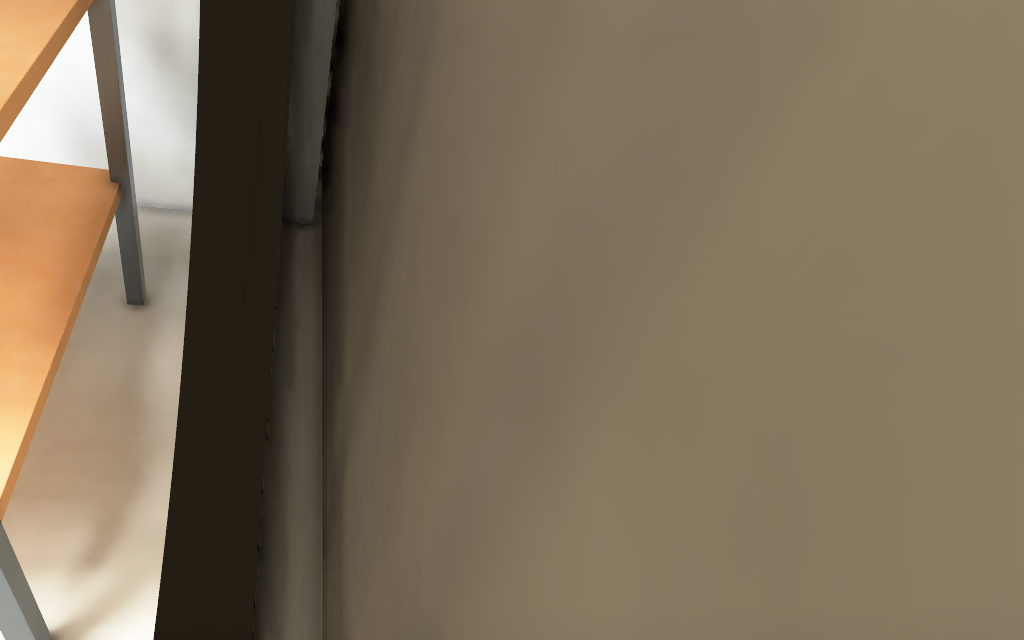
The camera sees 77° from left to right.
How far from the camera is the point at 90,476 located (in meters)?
1.375

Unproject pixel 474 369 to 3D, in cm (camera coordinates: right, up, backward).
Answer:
(-2.5, -3.3, -43.7)

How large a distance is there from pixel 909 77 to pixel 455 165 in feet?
1.338

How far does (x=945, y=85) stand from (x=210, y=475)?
158mm

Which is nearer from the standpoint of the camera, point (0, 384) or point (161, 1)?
point (0, 384)

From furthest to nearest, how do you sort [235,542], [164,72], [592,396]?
[164,72], [592,396], [235,542]

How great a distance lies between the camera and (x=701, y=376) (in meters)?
0.206

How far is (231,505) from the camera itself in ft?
0.170

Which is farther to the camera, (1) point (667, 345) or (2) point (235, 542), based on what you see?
(1) point (667, 345)

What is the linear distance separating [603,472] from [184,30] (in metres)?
1.868

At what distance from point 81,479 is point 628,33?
1.523 meters

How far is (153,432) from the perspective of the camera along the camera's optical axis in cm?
148.7

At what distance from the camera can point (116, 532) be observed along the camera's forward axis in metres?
1.310

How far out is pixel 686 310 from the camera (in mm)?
216

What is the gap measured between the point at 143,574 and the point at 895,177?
148.0 centimetres

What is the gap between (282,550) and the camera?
137.9 cm

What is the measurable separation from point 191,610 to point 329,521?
54.26 inches

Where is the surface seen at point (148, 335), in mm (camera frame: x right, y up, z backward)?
(-937, -40, -1675)

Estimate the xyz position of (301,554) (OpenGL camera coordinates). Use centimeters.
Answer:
(-44.9, -50.0, -138.5)

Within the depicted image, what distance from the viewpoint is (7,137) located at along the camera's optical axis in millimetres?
1788

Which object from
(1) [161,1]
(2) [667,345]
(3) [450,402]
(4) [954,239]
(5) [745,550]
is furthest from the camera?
(1) [161,1]

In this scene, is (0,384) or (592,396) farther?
(0,384)

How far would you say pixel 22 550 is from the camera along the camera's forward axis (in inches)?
48.74
